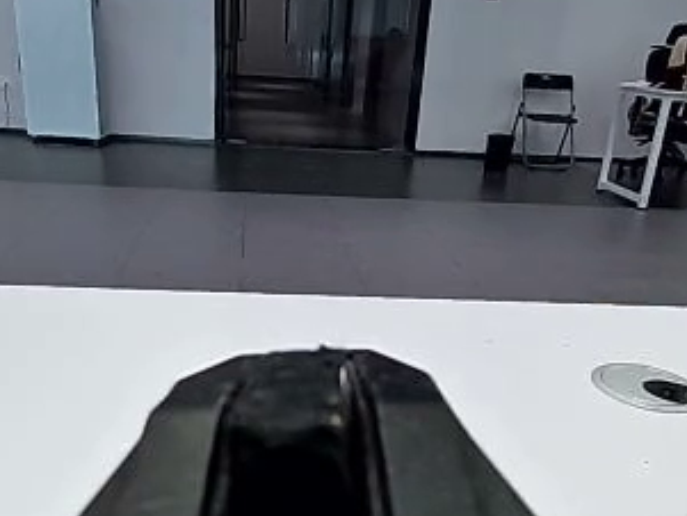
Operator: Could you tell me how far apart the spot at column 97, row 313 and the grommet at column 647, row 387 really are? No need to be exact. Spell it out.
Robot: thirty-one centimetres
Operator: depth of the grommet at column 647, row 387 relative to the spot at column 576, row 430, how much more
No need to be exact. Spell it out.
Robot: five centimetres
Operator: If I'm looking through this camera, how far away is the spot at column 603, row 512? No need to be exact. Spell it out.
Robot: twenty-five centimetres
